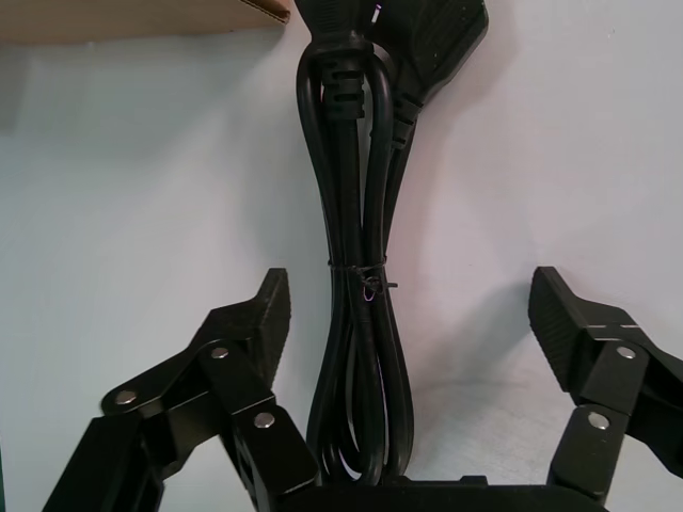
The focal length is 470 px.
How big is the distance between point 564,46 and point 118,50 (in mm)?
197

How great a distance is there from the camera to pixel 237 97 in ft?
0.663

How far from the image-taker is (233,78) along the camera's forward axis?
0.201 metres

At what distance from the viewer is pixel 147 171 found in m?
0.235

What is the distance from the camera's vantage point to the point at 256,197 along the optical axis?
0.682ft

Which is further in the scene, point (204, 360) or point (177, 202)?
point (177, 202)

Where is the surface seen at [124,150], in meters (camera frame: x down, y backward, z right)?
(-0.052, -0.239, -0.106)

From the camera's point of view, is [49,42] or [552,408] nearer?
[552,408]

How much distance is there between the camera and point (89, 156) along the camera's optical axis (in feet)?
0.826

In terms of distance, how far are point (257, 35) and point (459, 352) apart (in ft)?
0.495

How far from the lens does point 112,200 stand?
0.250 metres

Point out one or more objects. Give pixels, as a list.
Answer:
- thick black cable (356,213)

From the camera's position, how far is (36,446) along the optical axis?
335mm

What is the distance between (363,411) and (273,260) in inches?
3.29

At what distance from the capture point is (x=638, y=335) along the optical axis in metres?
0.112

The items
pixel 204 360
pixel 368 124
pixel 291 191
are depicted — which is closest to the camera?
pixel 204 360

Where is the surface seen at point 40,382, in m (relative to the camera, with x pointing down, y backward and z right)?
(0.082, -0.316, -0.194)

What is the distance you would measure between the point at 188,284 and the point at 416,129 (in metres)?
0.138
